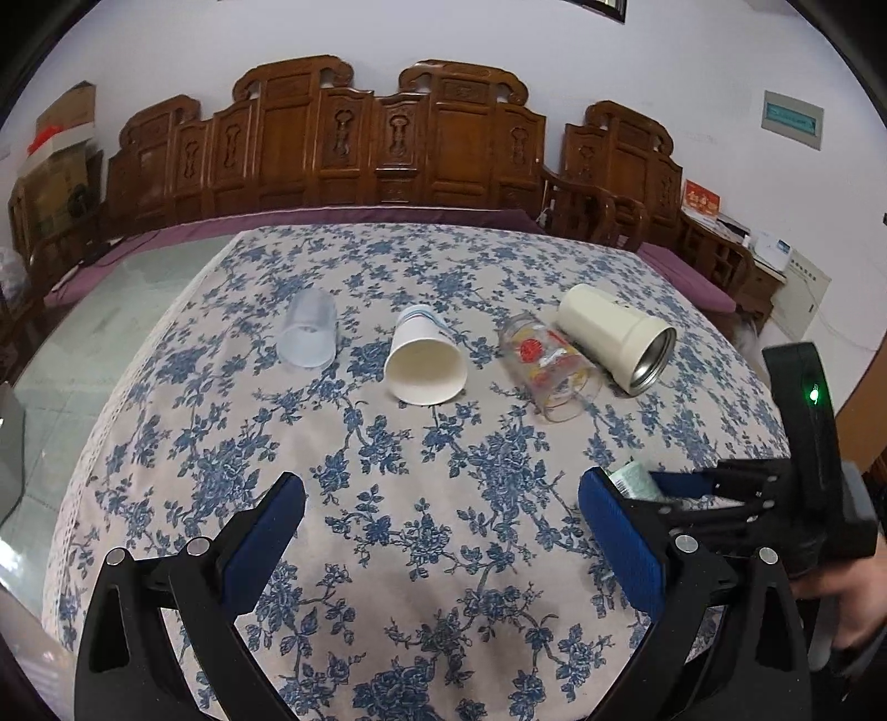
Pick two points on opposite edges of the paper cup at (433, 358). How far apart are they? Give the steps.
Physical size ≈ 6.8 cm
Edge pixels: (391, 347), (467, 368)
Apparent size = sqrt((467 - 391)^2 + (368 - 347)^2) = 79 px
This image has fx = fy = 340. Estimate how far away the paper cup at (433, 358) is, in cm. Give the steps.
Depth = focal length * physical size / apparent size = 340 * 6.8 / 79 = 29.3 cm
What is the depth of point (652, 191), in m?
1.25
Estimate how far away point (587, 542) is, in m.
0.22
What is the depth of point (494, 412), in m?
0.31
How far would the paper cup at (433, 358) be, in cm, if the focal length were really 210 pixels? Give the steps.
Depth = focal length * physical size / apparent size = 210 * 6.8 / 79 = 18.1 cm
